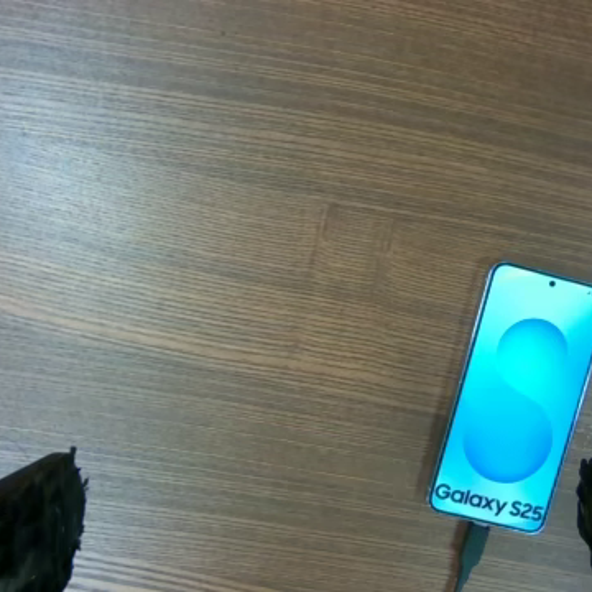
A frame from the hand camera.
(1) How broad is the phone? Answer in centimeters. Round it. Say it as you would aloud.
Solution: seven centimetres
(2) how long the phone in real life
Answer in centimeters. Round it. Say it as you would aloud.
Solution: fifteen centimetres
